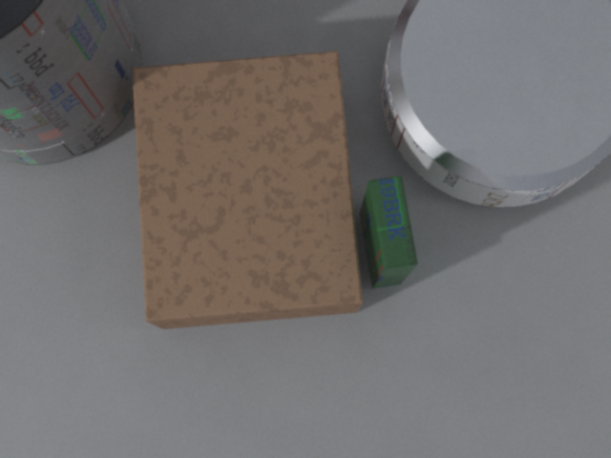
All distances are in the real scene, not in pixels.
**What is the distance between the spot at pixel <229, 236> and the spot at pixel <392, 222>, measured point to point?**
53 millimetres

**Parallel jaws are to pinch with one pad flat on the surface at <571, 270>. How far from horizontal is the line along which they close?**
90 deg

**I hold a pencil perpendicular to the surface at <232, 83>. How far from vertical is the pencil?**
0 deg

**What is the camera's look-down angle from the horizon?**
80 deg

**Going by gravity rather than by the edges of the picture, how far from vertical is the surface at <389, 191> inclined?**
90 deg

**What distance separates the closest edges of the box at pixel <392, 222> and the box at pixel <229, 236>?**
4 millimetres

